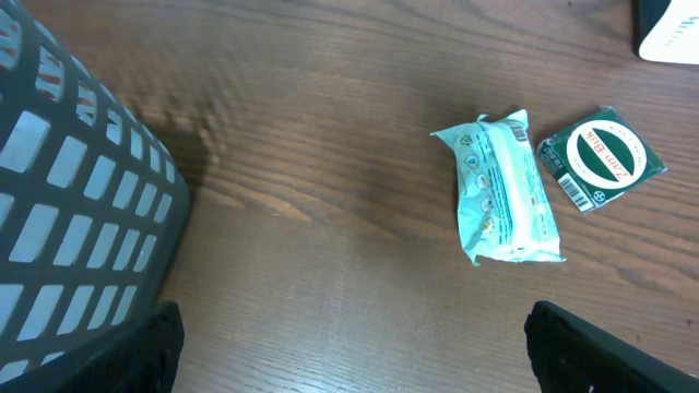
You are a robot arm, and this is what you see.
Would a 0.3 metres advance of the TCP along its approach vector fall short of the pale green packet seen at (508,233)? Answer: Nope
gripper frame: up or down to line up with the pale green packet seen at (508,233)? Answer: Down
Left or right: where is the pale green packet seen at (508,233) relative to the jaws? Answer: right
